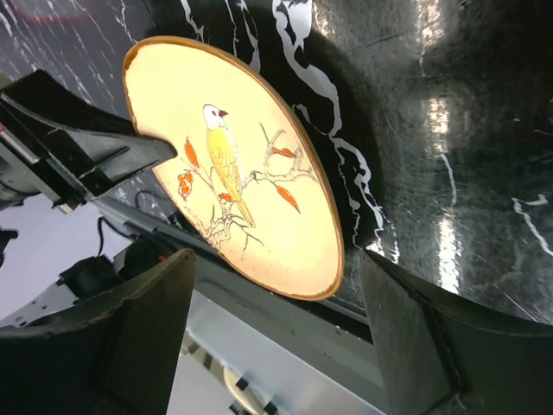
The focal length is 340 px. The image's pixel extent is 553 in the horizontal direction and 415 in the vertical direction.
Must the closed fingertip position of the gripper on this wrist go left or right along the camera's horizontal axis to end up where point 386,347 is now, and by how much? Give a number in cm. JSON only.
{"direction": "right", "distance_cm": 3.7}

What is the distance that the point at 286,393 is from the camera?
613mm

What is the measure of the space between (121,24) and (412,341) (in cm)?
27.4

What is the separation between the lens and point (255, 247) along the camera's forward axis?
27.7cm

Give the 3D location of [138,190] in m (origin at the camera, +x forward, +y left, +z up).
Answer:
(0.473, 0.198, 0.029)

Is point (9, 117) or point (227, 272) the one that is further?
point (227, 272)

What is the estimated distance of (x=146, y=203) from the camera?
48.5 centimetres

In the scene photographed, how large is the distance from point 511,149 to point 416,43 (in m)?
0.051

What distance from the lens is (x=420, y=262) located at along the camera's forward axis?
0.185 metres

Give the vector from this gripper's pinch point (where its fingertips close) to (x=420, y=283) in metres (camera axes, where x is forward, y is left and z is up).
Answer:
(-0.048, -0.044, -0.002)

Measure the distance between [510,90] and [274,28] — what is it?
0.334 feet

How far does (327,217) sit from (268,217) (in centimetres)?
6.5

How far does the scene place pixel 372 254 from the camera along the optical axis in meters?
0.135

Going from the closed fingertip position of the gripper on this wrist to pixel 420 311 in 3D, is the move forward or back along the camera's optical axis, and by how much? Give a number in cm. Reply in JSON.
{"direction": "back", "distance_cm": 6.5}

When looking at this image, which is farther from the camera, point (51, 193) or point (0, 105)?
point (51, 193)

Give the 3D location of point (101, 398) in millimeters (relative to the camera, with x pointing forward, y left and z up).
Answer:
(72, 39, -40)

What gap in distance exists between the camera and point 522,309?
0.158 meters

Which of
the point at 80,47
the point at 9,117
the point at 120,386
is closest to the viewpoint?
the point at 120,386

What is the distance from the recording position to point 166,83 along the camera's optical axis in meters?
0.215

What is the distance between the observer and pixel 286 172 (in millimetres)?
191

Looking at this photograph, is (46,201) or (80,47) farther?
(46,201)

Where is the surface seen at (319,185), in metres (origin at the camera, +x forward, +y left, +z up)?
(0.175, -0.020, 0.013)

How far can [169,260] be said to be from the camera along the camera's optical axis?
127mm

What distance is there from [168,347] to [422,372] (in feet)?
0.260

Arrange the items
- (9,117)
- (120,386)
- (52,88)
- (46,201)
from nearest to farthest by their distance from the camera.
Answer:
(120,386)
(9,117)
(52,88)
(46,201)

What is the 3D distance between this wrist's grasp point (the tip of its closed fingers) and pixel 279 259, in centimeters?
11.0
